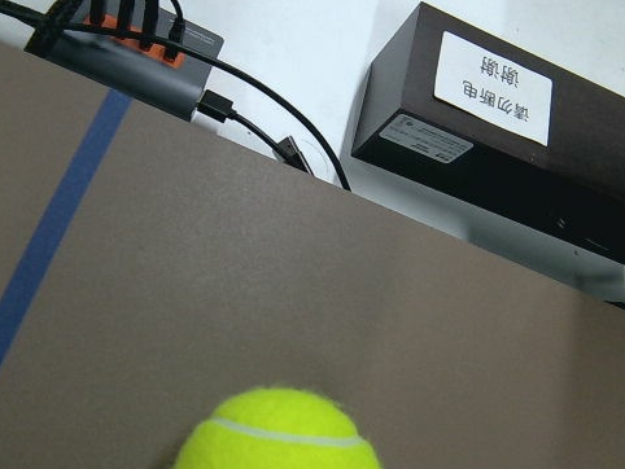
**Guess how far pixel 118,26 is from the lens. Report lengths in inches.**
Roughly 12.7 inches from the viewpoint.

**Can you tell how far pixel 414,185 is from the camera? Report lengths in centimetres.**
Estimated at 41.1 centimetres.

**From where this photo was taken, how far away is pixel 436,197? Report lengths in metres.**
0.414 metres or so.

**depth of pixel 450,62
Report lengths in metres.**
Pixel 450,62 sits about 0.364 metres away.

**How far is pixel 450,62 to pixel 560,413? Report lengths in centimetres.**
About 20.6 centimetres apart.

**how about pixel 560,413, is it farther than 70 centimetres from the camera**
No.

